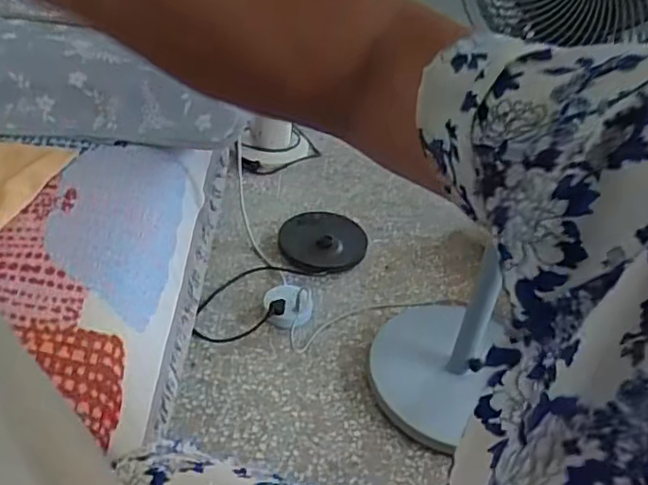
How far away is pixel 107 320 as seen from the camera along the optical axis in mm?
637

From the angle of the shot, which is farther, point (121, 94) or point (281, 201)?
point (281, 201)

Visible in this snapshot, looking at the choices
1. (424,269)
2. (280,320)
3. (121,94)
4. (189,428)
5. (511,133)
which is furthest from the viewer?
(424,269)

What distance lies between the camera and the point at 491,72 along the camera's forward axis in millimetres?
286

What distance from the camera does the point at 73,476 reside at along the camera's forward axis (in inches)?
14.77

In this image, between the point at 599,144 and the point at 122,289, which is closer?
the point at 599,144

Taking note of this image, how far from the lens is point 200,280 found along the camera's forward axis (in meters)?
0.899

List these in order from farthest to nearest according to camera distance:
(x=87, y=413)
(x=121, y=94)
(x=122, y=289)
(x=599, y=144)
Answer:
(x=121, y=94), (x=122, y=289), (x=87, y=413), (x=599, y=144)

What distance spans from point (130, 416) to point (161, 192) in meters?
0.313

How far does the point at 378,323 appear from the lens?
4.087ft

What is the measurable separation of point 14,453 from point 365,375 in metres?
0.837

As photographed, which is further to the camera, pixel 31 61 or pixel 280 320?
pixel 280 320

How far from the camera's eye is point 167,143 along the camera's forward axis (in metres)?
0.869

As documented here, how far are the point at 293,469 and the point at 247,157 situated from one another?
851mm

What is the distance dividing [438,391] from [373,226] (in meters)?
0.535

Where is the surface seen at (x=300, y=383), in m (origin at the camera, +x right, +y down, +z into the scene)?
(-0.043, 0.261, 1.116)

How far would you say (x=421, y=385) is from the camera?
107.3cm

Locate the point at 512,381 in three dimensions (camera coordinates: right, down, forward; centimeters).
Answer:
(9.0, 6.7, 28.8)

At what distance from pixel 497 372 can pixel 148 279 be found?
0.523 m

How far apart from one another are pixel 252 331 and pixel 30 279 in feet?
1.916

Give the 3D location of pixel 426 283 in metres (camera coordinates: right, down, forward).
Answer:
(0.228, 0.091, 1.342)

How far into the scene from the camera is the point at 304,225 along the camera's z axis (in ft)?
4.682

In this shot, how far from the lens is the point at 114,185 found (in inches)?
31.01
